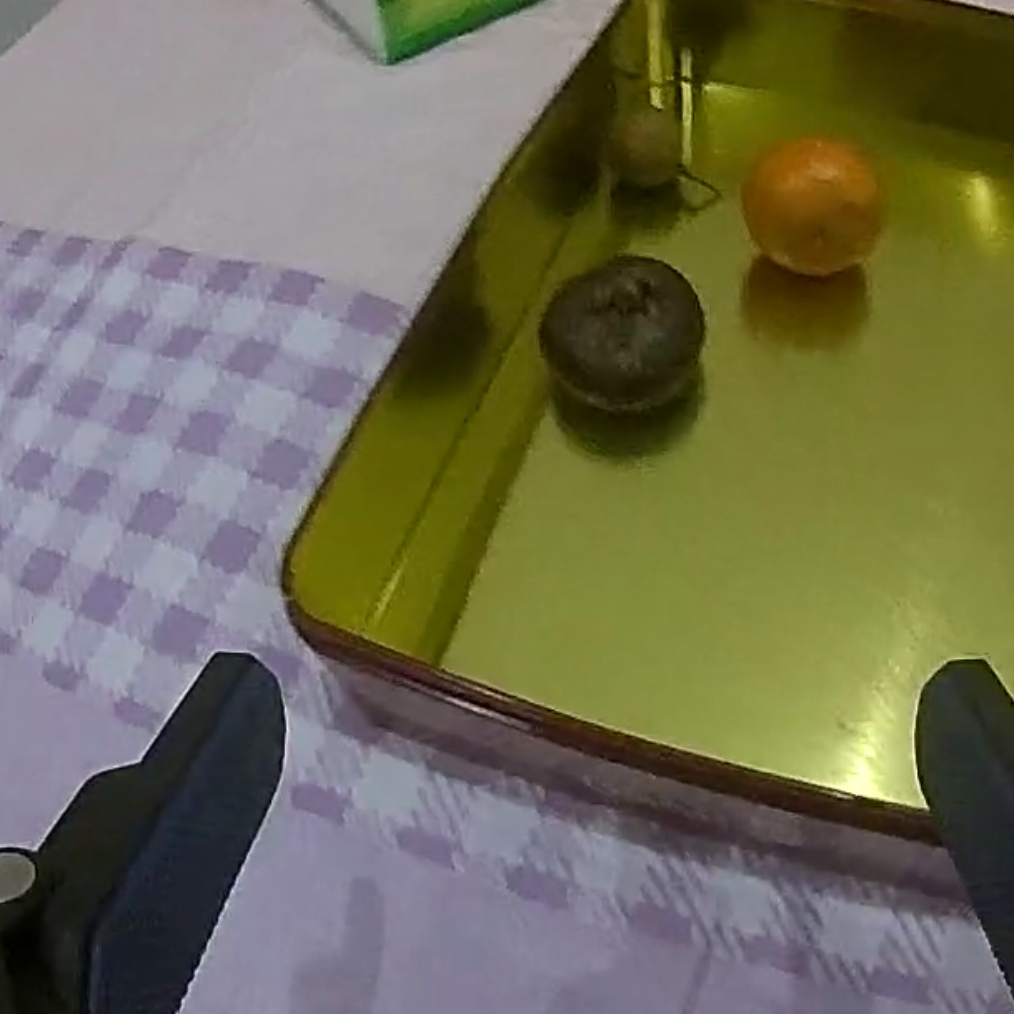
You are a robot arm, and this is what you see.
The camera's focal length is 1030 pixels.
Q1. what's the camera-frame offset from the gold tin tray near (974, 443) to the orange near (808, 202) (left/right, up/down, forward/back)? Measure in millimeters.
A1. left by 40, up by 62 and forward by 13

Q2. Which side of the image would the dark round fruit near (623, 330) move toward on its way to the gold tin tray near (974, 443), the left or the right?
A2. right

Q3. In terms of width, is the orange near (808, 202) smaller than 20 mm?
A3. no

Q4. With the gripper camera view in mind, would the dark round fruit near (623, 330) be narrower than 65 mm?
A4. yes

